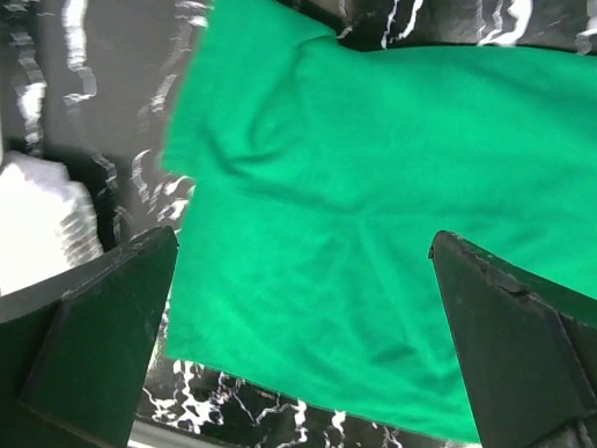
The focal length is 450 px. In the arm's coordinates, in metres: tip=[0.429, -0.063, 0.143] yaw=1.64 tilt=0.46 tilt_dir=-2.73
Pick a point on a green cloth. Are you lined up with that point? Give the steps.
Green cloth: at (330, 156)
Where the gripper would land: (343, 120)
Gap right in the picture ≈ -0.007 m
Gap up in the picture ≈ -0.023 m
Picture right, in the arm's axes = (cos(yaw), sin(yaw)) = (cos(1.64), sin(1.64)) = (-0.069, 0.998)
Picture up, in the arm's axes = (-sin(yaw), cos(yaw)) = (-0.998, -0.069)
Move = gap right · picture right + gap up · picture up = -0.007 · (-0.069, 0.998) + (-0.023) · (-0.998, -0.069) = (0.023, -0.005) m
Target = tip + move = (0.429, -0.063) + (0.023, -0.005) = (0.452, -0.068) m
Length of the move = √(0.023² + (-0.005)²) = 0.024 m
Lined up (within 0.02 m)? 0.024 ≥ 0.02, so no
